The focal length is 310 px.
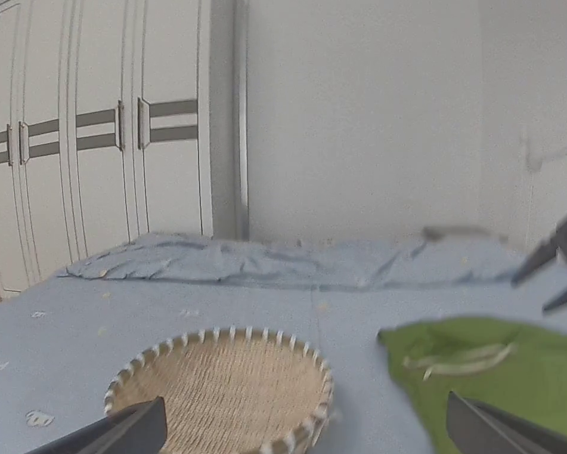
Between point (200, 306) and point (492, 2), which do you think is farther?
point (492, 2)

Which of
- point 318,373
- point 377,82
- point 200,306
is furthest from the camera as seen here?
point 377,82

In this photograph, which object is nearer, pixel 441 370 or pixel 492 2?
pixel 441 370

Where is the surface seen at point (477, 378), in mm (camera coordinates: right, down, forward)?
(277, 216, 361)

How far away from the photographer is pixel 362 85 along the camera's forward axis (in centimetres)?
179.2

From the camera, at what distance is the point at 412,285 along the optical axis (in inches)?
33.55

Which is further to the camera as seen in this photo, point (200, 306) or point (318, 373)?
point (200, 306)

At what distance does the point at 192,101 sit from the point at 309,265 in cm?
95.6

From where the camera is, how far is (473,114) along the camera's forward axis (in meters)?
1.758

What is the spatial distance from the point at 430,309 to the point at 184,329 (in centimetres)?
57.4

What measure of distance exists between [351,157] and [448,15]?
1.181 meters

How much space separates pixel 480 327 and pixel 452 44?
199.6 centimetres

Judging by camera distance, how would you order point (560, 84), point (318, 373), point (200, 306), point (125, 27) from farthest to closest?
point (125, 27) → point (560, 84) → point (200, 306) → point (318, 373)

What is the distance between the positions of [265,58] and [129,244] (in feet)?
4.428

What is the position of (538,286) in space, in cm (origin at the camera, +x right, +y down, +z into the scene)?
(81.1, 17.8, 78.3)

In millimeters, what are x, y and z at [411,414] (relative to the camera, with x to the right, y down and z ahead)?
(174, 258, 358)

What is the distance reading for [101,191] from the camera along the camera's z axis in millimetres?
1454

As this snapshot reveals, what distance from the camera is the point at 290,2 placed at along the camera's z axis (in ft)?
5.658

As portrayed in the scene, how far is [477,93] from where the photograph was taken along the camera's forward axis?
1730 millimetres

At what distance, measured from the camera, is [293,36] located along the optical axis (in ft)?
5.790

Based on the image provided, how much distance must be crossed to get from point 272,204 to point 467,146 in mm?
1335

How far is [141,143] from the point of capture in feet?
4.606

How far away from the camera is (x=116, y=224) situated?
4.862ft
